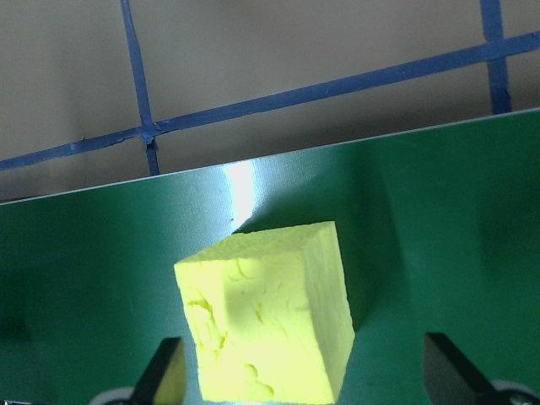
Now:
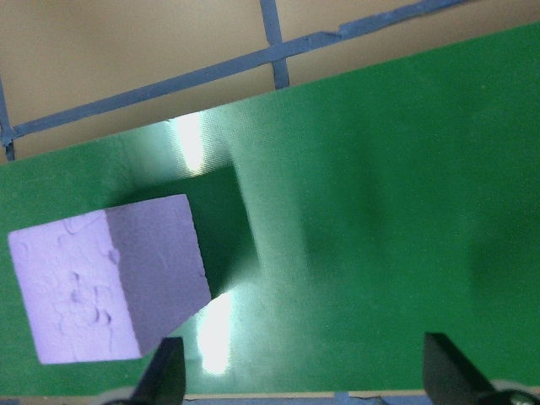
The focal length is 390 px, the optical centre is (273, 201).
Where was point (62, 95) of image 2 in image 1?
[220, 90]
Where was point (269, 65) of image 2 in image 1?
[484, 64]
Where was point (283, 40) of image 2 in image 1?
[505, 35]
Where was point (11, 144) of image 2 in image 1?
[153, 142]
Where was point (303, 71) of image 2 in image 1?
[527, 72]
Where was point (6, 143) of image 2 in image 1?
[147, 139]
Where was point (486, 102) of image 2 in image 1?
out of view
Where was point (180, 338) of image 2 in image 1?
on the gripper
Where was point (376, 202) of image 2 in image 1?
out of view
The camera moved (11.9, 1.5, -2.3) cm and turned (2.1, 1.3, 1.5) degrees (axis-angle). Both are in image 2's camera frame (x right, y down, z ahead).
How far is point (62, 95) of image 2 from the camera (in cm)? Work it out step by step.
In image 1: (220, 90)
Lens distortion: small
With the camera's turn undone = (220, 90) rotated by (-2.1, -1.3, -1.5) degrees = (209, 106)
Disparity in x = 209 - 62 = 147 px
Pixels from centre = 209 - 273 = -64 px
Depth = (focal length * move right - pixels from centre * move ahead) / disparity = (390 * 11.9 - (-64) * (-2.3)) / 147 = (4641 - 147.2) / 147 = 4493.8 / 147 = 30.6 cm
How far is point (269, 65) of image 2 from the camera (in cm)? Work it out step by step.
In image 1: (484, 64)
Lens distortion: small
With the camera's turn undone = (484, 64) rotated by (-2.1, -1.3, -1.5) degrees = (467, 76)
Disparity in x = 467 - 269 = 198 px
Pixels from centre = 467 - 273 = 194 px
Depth = (focal length * move right - pixels from centre * move ahead) / disparity = (390 * 11.9 - 194 * (-2.3)) / 198 = (4641 - (-446.2)) / 198 = 5087.2 / 198 = 25.7 cm
